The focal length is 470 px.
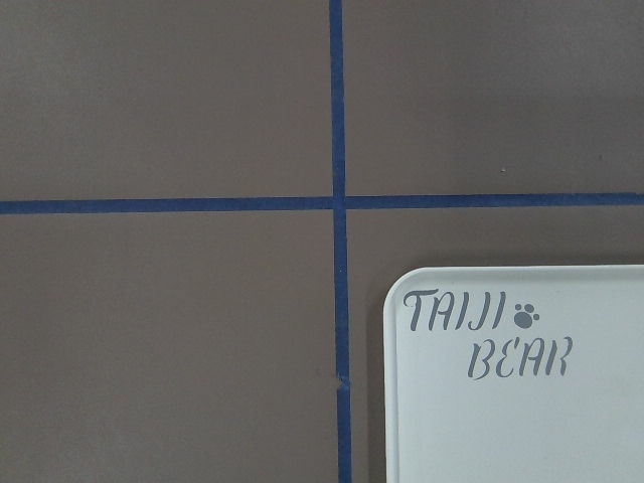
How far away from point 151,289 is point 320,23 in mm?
242

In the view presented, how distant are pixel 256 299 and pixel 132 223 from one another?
0.359 feet

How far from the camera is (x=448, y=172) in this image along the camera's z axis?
0.36 m

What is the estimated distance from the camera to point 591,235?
364mm

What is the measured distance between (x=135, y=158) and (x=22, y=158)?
8.5cm

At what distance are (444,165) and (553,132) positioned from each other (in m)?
0.09

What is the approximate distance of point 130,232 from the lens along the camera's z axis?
0.35 meters

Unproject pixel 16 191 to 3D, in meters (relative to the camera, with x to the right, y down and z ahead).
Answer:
(-0.231, -0.040, 0.352)

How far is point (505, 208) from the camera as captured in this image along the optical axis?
36.3 centimetres

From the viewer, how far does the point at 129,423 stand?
34.9 centimetres

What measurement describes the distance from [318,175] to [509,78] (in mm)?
168

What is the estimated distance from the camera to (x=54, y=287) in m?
0.35

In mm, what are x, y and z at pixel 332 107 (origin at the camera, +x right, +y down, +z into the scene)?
(8, -106, 362)

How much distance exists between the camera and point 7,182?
35.2 centimetres

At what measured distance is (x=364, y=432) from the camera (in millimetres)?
353

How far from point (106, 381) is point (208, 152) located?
189 millimetres

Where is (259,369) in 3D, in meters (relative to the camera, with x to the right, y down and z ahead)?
(-0.048, 0.095, 0.353)

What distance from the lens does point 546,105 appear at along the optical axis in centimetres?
36.7
